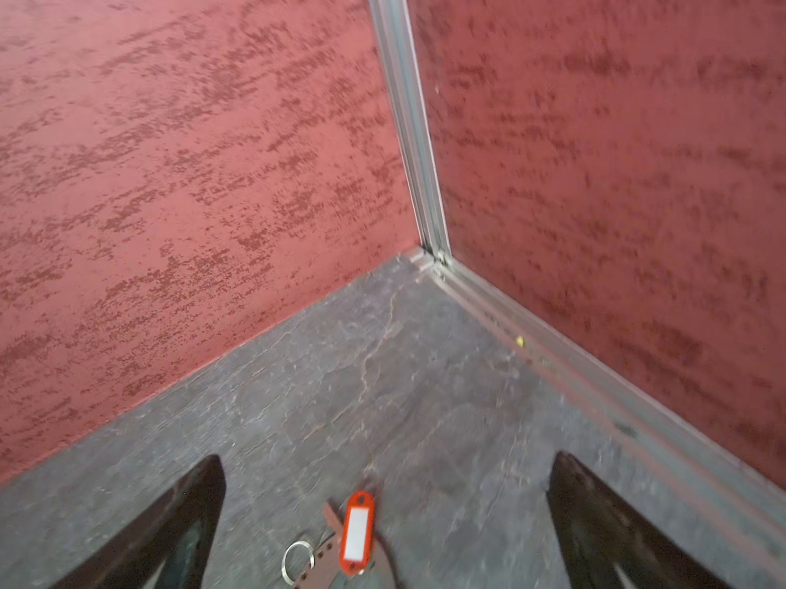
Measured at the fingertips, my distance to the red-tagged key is twenty centimetres.
